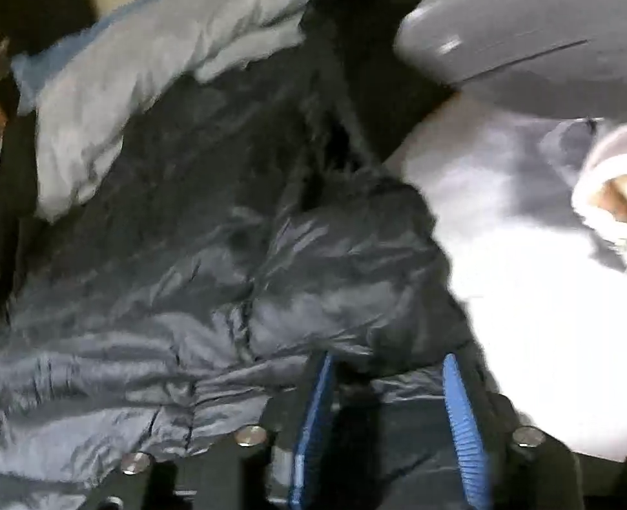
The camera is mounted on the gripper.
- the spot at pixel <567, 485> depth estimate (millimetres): 54
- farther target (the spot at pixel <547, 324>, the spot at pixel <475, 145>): spot at pixel <475, 145>
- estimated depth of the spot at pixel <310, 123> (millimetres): 321
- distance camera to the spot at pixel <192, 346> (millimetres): 189
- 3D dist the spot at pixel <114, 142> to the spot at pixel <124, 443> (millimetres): 571
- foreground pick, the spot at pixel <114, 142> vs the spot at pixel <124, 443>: spot at pixel <124, 443>
